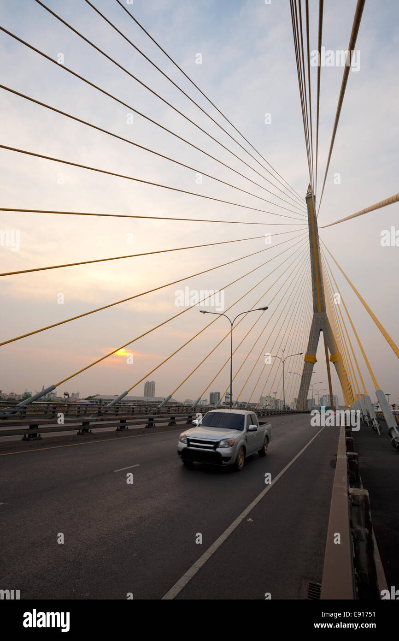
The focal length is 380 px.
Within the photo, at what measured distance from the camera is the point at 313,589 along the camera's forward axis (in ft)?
13.0

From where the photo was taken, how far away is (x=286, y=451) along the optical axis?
14.7m

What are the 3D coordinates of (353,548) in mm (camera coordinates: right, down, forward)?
(1591, 2352, 3893)

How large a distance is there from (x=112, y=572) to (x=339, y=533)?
246 centimetres

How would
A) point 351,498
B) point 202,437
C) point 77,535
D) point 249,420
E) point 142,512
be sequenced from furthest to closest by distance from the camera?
point 249,420 → point 202,437 → point 142,512 → point 77,535 → point 351,498

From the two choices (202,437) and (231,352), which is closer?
(202,437)

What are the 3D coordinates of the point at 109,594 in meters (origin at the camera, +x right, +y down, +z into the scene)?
(-0.87, 2.64, 3.64)

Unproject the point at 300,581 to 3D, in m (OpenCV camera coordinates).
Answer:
(1.11, 2.88, 4.16)

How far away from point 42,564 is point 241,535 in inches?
107

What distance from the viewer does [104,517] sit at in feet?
19.5

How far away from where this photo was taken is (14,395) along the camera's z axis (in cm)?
3725

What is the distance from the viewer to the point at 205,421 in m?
11.4

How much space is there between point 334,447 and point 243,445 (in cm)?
886

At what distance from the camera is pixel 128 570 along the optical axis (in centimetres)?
417

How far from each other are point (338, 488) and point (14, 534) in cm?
435

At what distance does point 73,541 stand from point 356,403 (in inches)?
1488

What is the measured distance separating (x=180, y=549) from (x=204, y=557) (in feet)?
1.20

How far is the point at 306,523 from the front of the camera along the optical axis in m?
6.25

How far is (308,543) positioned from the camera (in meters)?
5.34

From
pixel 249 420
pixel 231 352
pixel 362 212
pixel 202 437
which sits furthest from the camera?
pixel 231 352

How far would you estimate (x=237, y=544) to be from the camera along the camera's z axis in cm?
513

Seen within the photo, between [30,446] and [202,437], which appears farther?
[30,446]

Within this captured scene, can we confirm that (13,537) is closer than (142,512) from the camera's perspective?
Yes
